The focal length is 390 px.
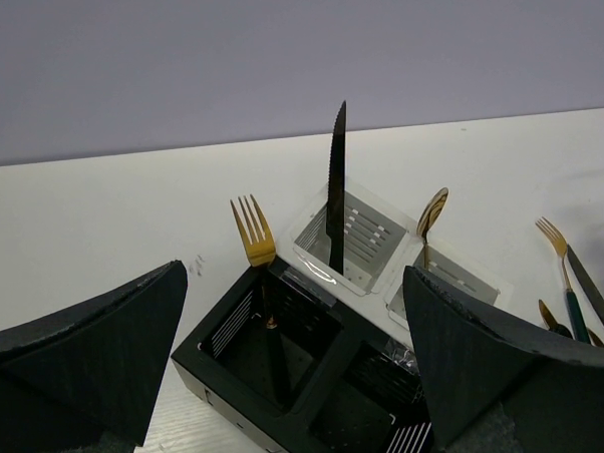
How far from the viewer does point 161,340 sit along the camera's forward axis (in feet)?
0.417

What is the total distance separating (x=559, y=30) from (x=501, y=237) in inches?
11.30

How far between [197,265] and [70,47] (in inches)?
9.50

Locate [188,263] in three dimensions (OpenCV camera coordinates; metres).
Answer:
(-0.125, 0.040, 0.434)

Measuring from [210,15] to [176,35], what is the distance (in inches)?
1.53

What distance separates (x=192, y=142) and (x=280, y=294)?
0.279 metres

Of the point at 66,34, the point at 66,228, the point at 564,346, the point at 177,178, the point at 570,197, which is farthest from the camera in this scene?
the point at 570,197

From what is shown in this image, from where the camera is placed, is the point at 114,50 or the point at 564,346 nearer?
the point at 564,346

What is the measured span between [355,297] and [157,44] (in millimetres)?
306

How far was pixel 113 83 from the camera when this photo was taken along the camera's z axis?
0.406 meters

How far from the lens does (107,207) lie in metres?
0.449

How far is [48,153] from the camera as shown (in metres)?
0.463

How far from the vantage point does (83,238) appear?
16.83 inches

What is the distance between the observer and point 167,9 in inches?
13.96

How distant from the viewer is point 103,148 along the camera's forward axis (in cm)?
47.8

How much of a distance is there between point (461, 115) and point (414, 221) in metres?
0.357

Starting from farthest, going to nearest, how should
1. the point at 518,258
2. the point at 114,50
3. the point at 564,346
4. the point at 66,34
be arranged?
the point at 518,258
the point at 114,50
the point at 66,34
the point at 564,346

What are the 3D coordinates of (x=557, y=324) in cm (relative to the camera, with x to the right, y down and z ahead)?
(31.0, 11.9, 46.7)

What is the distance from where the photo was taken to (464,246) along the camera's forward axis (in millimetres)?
511

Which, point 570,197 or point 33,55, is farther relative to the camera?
point 570,197

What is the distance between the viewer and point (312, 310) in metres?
0.310

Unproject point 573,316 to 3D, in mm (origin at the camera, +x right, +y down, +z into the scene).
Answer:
(336, 111, 476)
